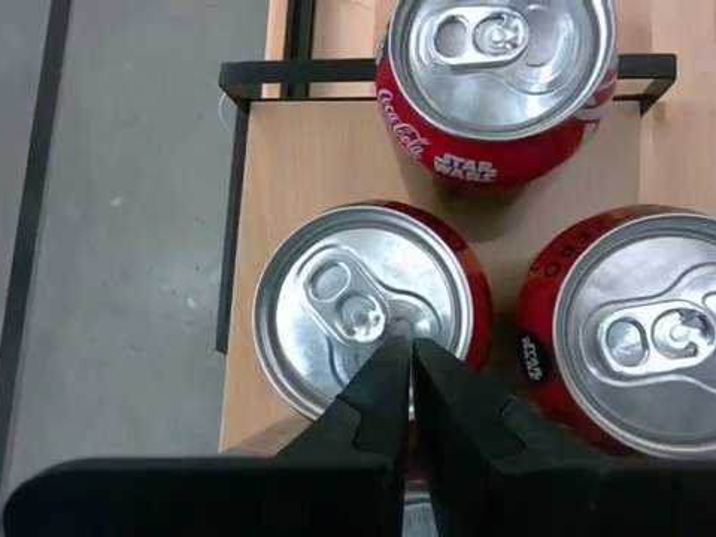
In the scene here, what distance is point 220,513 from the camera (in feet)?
0.115

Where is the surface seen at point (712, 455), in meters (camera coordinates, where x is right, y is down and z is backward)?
(0.074, 0.039, -0.098)

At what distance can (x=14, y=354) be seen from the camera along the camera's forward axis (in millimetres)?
1399

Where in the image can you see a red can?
[369, 311]

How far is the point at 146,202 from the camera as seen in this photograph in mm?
1365

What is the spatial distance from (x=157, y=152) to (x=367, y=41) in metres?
1.132

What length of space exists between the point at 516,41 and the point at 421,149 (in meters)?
0.034

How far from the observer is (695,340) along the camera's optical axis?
0.101m

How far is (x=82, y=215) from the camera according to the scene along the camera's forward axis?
1401mm

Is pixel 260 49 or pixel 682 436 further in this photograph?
pixel 260 49

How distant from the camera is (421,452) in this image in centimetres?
9.3

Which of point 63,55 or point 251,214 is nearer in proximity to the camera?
point 251,214

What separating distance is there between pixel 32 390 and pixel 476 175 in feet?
5.311

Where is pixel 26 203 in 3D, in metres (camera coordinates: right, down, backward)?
(-0.989, -0.193, -1.444)

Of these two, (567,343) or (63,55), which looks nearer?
(567,343)

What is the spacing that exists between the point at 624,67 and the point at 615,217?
0.379 feet

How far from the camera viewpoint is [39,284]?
4.611 ft

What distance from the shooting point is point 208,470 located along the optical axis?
0.112 ft
